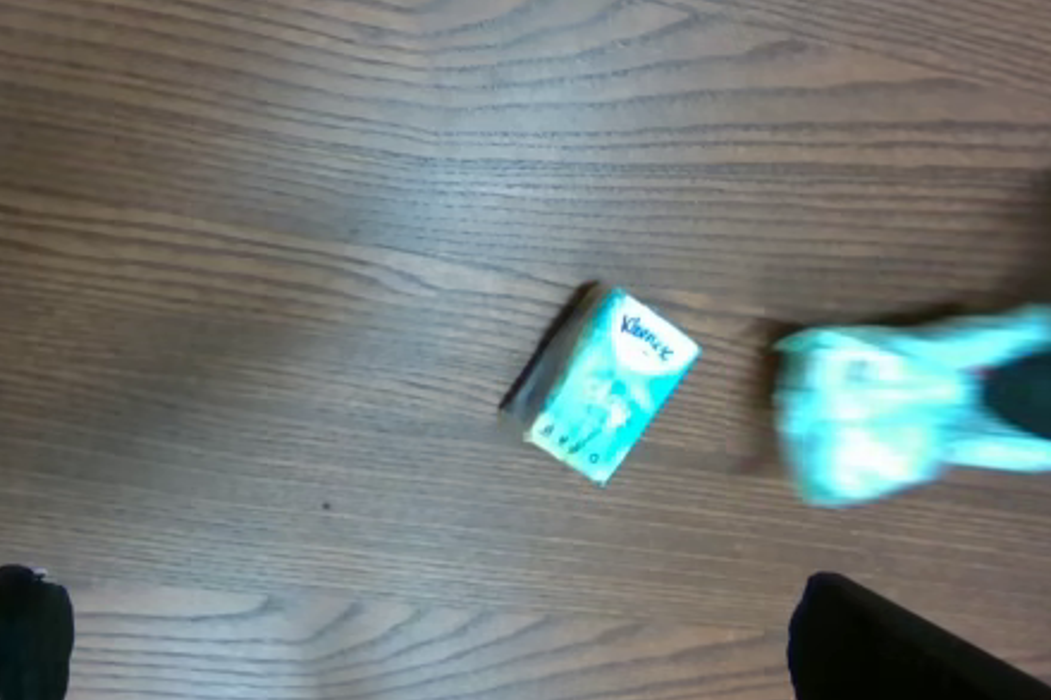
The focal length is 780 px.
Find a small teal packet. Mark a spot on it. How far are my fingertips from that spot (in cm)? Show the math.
Where the fingertips would meet: pixel (415, 605), depth ≈ 9.5 cm
Small teal packet: pixel (603, 376), depth ≈ 32.4 cm
Ahead = object depth - fingertip depth = 32.4 - 9.5 = 22.9 cm
Right of the fingertips ≈ 7.6 cm
Down from the fingertips ≈ -1.4 cm
Distance = √(ahead² + right² + down²) = √(22.9² + 7.6² + (-1.4)²) = 24.2 cm
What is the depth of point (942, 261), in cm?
37.3
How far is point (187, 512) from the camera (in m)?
0.337
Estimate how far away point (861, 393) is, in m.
0.339
